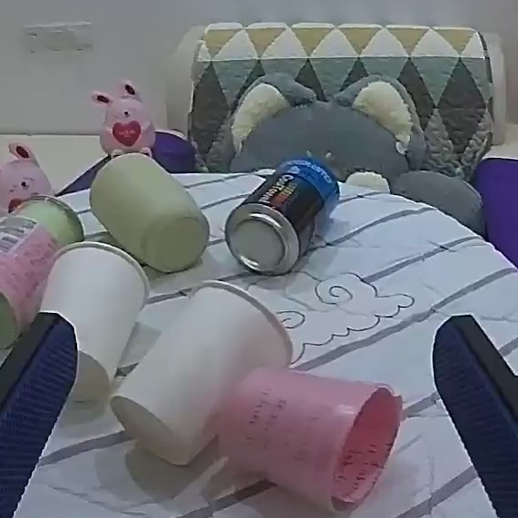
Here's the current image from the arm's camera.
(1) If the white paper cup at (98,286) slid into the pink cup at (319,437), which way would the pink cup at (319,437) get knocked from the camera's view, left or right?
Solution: Right.
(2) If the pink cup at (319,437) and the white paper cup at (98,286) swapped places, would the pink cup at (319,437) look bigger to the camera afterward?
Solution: No.
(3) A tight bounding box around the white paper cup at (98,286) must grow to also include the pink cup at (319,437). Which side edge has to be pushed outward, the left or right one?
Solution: Right.
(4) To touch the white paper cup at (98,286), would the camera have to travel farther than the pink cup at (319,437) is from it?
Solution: Yes.
